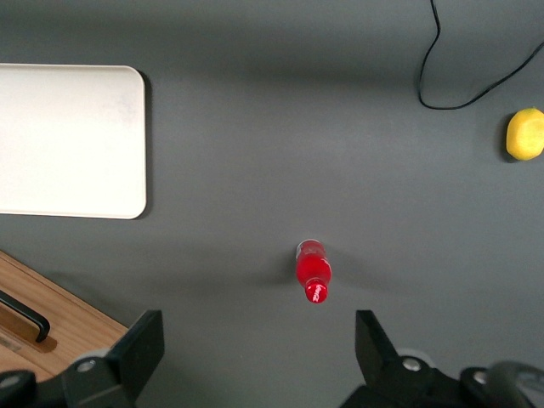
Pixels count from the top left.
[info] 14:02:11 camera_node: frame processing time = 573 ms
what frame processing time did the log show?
the log showed a frame processing time of 573 ms.
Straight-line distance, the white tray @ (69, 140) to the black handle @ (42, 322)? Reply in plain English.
Straight line: 312 millimeters.
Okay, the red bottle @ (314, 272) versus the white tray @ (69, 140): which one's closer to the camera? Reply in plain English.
Pretty sure it's the red bottle.
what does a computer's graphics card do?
it handles rendering images and video so they can be shown on a screen.
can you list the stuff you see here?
white tray, red bottle, yellow object, black cable, wooden piece with handle, gripper fingers
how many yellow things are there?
just one
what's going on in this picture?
a gripper is above a grey surface with a small red bottle, a white tray, a yellow object, a black cable and part of a wooden piece with a black handle.
